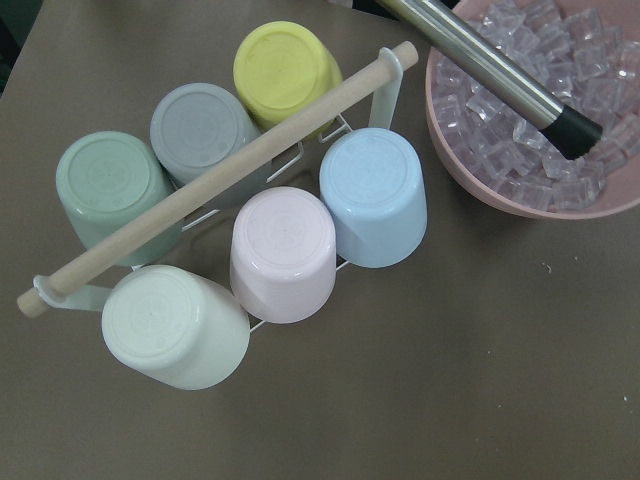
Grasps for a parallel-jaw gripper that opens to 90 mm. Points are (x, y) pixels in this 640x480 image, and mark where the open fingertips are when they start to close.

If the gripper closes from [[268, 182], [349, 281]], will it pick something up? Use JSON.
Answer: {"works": true}

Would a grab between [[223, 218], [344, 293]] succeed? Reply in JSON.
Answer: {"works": true}

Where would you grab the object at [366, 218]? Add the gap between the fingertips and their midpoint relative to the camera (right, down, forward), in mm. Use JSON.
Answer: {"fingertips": [[232, 216], [331, 296]], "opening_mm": 77, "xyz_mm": [-24, 8, 281]}

